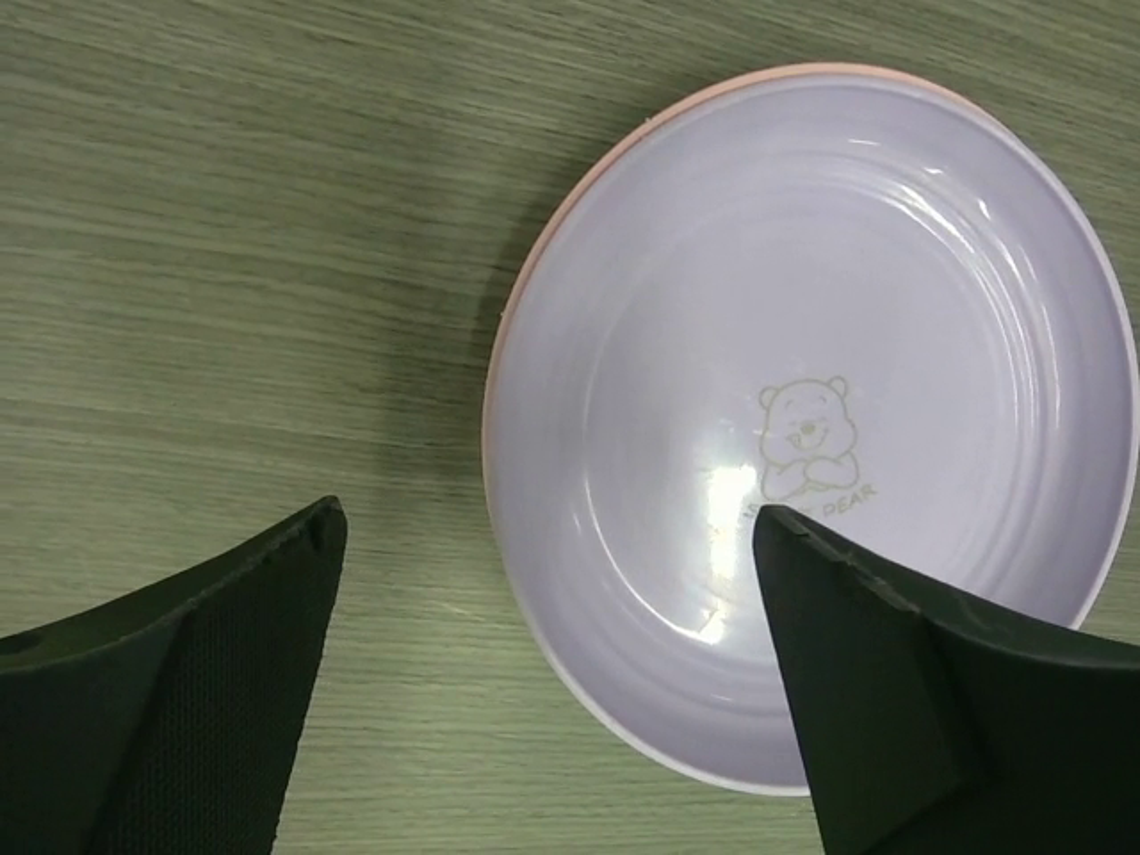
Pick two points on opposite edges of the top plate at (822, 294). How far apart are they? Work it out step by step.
Real size ≈ 19.3 cm
Opposite edges: (513, 589), (1092, 231)
Apparent size = √((1092 - 513)² + (589 - 231)²) = 681 px
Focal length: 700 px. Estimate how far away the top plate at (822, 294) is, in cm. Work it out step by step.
Depth = focal length · real size / apparent size = 700 · 19.3 / 681 = 19.8 cm
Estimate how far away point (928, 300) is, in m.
0.216
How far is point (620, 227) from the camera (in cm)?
18.5
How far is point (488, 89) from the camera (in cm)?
18.8
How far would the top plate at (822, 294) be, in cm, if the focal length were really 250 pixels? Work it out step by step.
Depth = focal length · real size / apparent size = 250 · 19.3 / 681 = 7.1 cm
